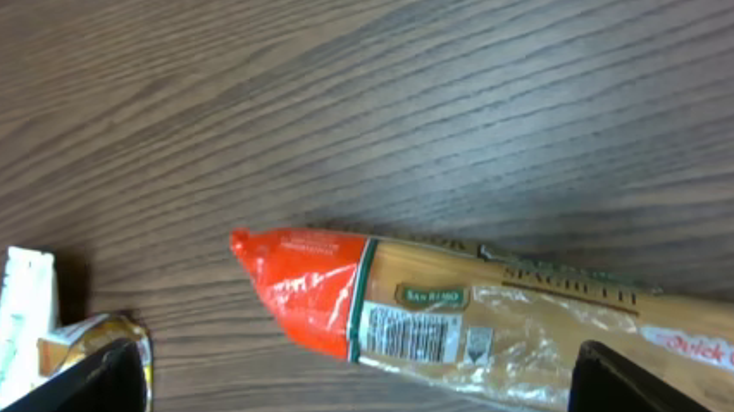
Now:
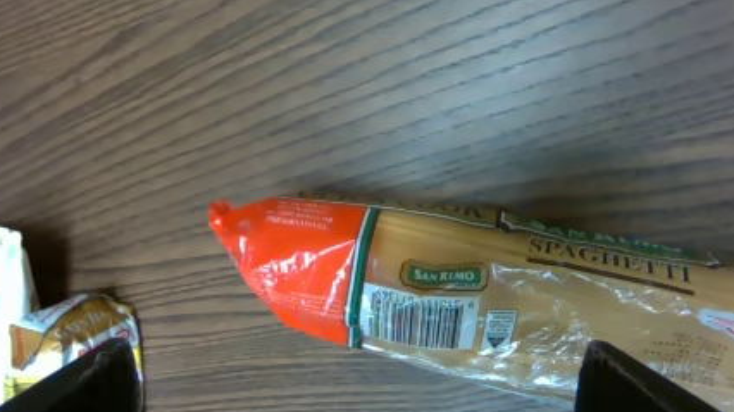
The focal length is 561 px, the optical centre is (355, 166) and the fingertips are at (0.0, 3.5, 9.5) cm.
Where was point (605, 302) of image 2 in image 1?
[567, 321]
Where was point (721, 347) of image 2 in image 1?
[662, 360]
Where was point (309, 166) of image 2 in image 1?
[315, 203]
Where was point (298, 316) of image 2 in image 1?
[305, 330]
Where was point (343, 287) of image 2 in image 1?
[345, 304]
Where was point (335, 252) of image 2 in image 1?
[339, 274]
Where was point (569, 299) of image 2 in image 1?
[537, 318]
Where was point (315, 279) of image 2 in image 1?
[321, 297]
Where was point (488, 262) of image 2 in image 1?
[470, 285]
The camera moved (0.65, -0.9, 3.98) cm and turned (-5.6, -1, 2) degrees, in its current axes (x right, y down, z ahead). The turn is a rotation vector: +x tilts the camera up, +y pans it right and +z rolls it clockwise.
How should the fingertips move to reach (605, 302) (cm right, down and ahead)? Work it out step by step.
Match in image 1: (567, 321)
Lens distortion: small
Corrected for the turn = (567, 321) rotated by (5.6, 1, -2) degrees = (578, 257)
Disparity in y = 257 - 302 = -45 px
Pixels from centre = 257 - 166 = 91 px
Depth = (focal length * move down - pixels from centre * move ahead) / disparity = (561 * (-0.9) - 91 * 3.98) / (-45) = (-504.9 - 362.18) / (-45) = -867.08 / (-45) = 19.3 cm
Right of the camera = (x - centre x) * depth / focal length = (605 - 355) * 19.3 / 561 = 8.6 cm
Down from the camera = (y - centre y) * depth / focal length = (302 - 166) * 19.3 / 561 = 4.7 cm
From the fingertips = (right, down, depth) - fingertips = (8.6, 4.7, 19.3) - (0.0, 3.5, 9.5) = (8.6, 1.2, 9.8) cm
Between the fingers? no
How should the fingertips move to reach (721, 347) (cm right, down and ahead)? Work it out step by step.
Match in image 1: (662, 360)
Lens distortion: small
Corrected for the turn = (662, 360) rotated by (5.6, 1, -2) degrees = (672, 291)
Disparity in y = 291 - 347 = -56 px
Pixels from centre = 291 - 166 = 125 px
Depth = (focal length * move down - pixels from centre * move ahead) / disparity = (561 * (-0.9) - 125 * 3.98) / (-56) = (-504.9 - 497.5) / (-56) = -1002.4 / (-56) = 17.9 cm
Right of the camera = (x - centre x) * depth / focal length = (721 - 355) * 17.9 / 561 = 11.7 cm
Down from the camera = (y - centre y) * depth / focal length = (347 - 166) * 17.9 / 561 = 5.8 cm
From the fingertips = (right, down, depth) - fingertips = (11.7, 5.8, 17.9) - (0.0, 3.5, 9.5) = (11.7, 2.3, 8.4) cm
Between the fingers? no
